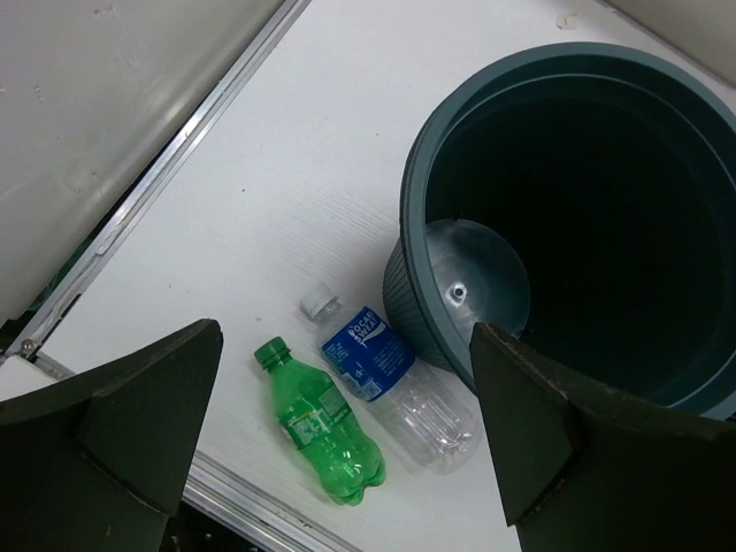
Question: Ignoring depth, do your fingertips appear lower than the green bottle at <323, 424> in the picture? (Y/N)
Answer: N

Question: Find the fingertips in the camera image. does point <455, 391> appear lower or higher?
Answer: lower

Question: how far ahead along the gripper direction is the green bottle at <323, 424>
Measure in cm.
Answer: 6.8

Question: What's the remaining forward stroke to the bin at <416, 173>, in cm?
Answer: 11.0

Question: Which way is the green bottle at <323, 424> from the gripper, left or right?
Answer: left

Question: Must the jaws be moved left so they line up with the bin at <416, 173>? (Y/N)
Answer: N

